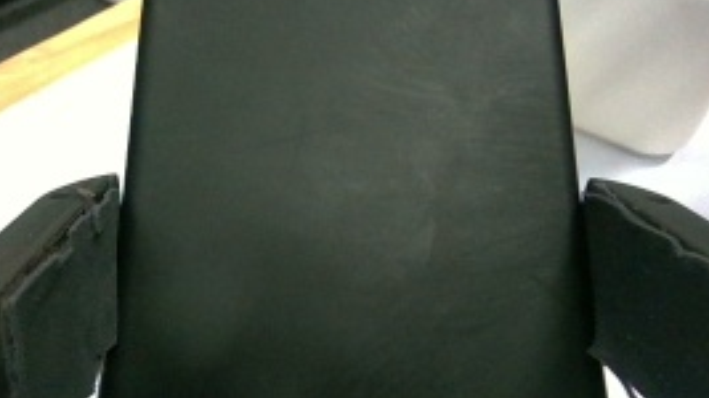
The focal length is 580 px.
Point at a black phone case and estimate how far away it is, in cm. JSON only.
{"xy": [351, 367], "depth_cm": 8.0}
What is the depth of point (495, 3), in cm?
9.4
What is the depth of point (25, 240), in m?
0.074
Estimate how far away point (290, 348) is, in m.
0.081
